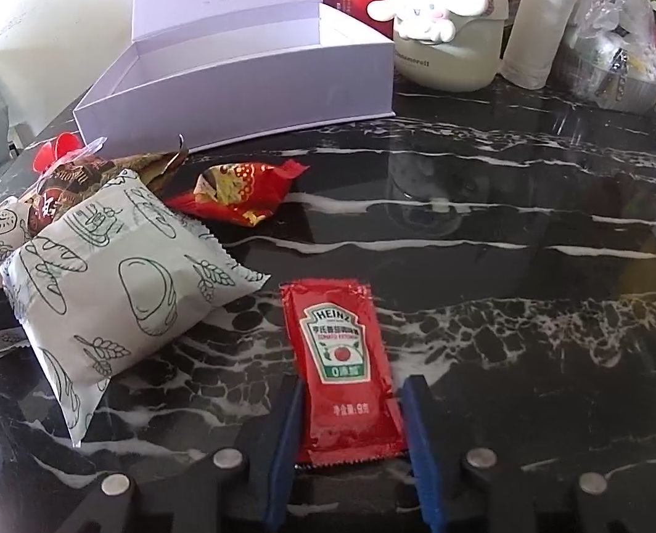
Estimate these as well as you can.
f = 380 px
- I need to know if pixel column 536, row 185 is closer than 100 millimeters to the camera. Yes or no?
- No
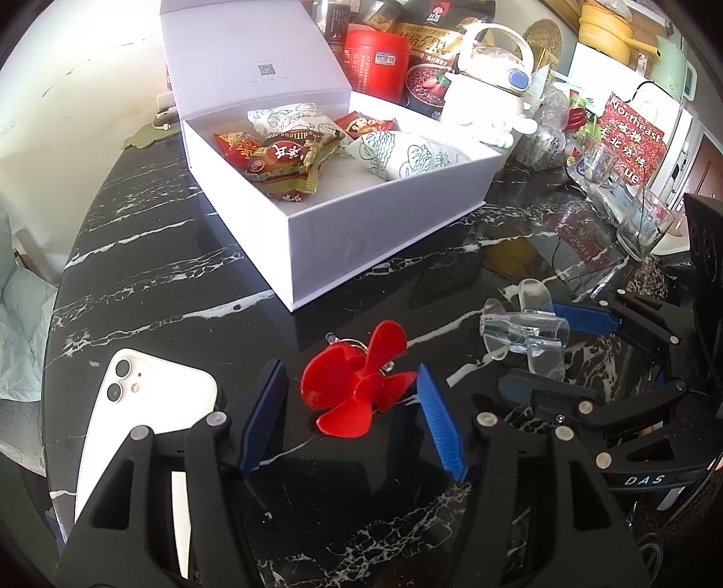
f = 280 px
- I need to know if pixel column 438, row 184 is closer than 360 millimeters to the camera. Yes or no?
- Yes
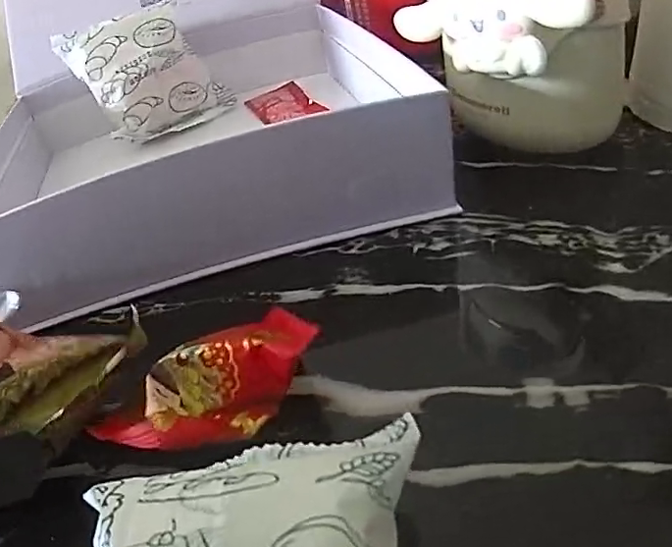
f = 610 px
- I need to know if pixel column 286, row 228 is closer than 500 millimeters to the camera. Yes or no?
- Yes
